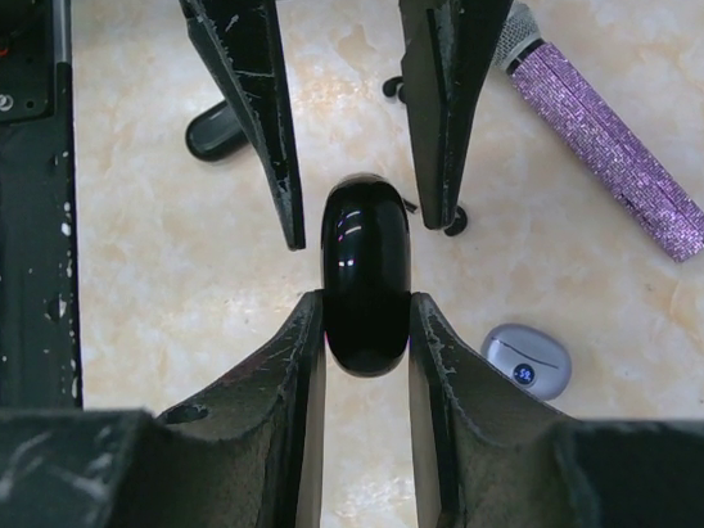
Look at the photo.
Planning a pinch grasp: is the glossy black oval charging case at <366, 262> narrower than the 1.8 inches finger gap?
Yes
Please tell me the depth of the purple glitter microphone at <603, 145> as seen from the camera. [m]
0.391
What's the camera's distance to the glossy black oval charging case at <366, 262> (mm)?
134
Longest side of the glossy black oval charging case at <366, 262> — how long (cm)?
5.1
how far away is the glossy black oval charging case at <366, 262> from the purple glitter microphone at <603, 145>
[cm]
30.9
